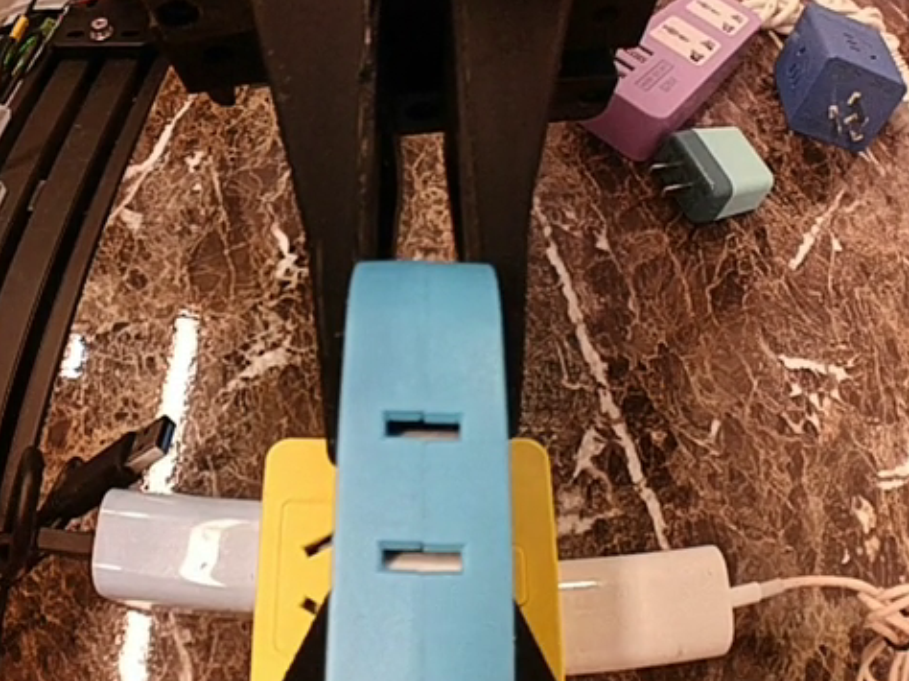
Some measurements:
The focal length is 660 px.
From the camera's view, a person staring at the yellow block at pixel [302, 478] hears 'look at the teal adapter'. Which way do they turn, left or right? Return JSON. Answer: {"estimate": "right"}
Which word, left or right, makes 'the teal adapter is not to the ___ of the gripper' false from the camera's view? Return JSON. Answer: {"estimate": "right"}
If the picture were flipped upside down, would the teal adapter be below the yellow block at pixel [302, 478]? Return JSON. Answer: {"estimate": "yes"}
